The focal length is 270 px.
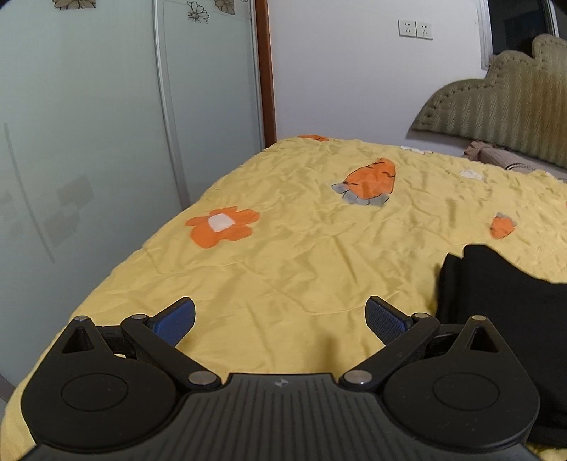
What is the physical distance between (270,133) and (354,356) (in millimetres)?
1358

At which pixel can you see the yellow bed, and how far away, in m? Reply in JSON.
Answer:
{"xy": [284, 255], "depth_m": 0.282}

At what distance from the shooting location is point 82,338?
0.07m

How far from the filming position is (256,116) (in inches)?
49.76

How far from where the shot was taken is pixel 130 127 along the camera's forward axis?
0.56 metres

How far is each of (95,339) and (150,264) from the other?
0.22 metres

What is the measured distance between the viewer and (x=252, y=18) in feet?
3.35

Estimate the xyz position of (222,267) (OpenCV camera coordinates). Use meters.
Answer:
(-0.059, 0.032, 0.268)

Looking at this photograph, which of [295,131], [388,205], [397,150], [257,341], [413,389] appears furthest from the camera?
[295,131]

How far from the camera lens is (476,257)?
209 millimetres

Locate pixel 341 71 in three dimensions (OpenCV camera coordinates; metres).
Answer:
(0.307, -0.816, 1.112)

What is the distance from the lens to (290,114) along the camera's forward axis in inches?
52.25

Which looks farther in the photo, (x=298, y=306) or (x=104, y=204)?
(x=104, y=204)

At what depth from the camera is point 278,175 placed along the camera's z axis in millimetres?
472

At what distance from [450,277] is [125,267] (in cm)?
34.3

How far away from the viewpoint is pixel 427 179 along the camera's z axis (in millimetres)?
455

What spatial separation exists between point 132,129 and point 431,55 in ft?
4.23

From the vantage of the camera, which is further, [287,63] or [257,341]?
[287,63]
